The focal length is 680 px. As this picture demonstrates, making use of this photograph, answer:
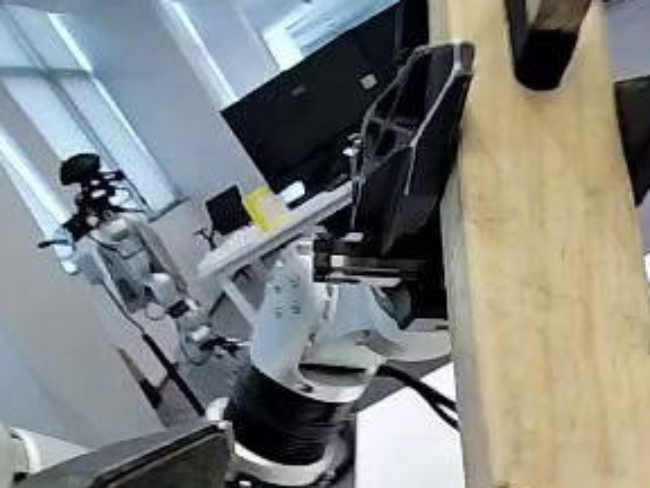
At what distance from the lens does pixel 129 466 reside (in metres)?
0.08

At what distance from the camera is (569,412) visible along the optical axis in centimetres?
15.9

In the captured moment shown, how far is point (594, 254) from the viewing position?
18.1 centimetres

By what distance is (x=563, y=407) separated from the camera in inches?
6.27

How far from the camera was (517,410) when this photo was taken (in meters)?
0.16

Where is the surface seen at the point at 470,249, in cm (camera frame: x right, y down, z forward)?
(3.8, 0.1, 18.3)

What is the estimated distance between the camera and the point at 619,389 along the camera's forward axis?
0.530ft

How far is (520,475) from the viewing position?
0.495 feet

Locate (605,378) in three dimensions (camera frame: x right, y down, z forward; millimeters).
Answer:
(71, 33, 163)

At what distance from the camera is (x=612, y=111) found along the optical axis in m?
0.20

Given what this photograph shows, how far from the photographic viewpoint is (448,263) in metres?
0.20
